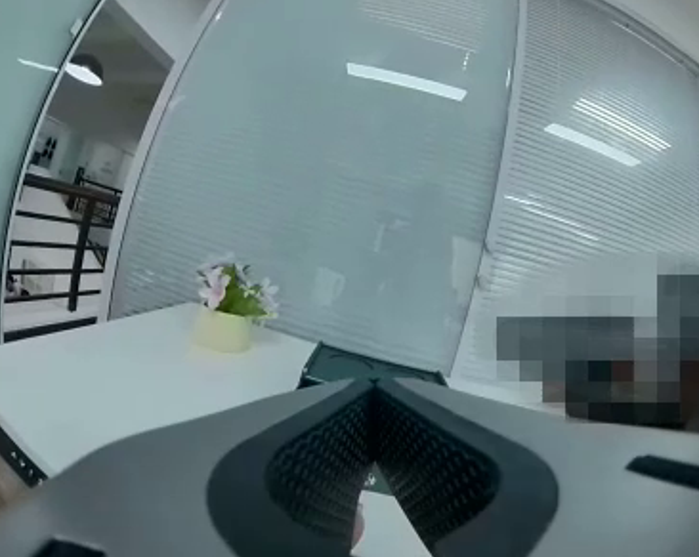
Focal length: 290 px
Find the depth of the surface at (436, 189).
76.1 cm
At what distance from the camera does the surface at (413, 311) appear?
78.9 cm
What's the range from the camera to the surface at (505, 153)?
71.8 cm
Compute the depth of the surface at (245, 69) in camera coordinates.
79.4 cm
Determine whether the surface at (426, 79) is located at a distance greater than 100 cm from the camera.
no
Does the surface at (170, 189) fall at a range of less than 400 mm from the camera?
no
